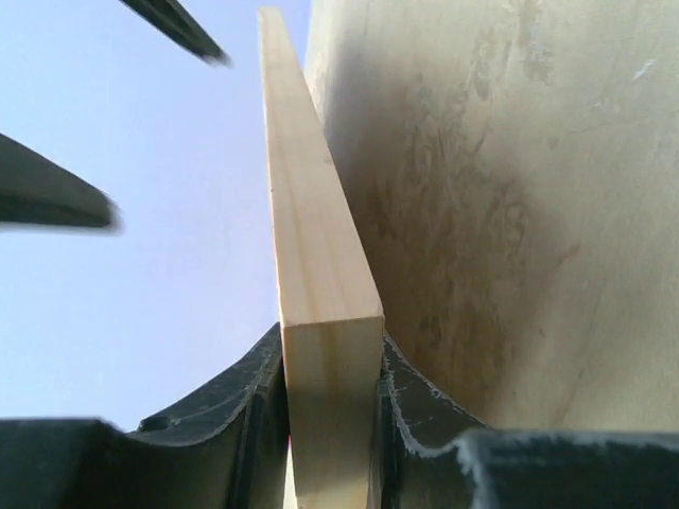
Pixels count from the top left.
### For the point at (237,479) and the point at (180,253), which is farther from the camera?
The point at (180,253).

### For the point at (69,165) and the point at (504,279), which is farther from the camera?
The point at (69,165).

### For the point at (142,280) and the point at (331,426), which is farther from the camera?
The point at (142,280).

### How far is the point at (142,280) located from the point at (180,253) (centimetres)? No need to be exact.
6cm.

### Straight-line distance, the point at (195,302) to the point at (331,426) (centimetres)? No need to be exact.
60cm.

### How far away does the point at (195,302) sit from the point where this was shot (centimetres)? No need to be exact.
67cm.

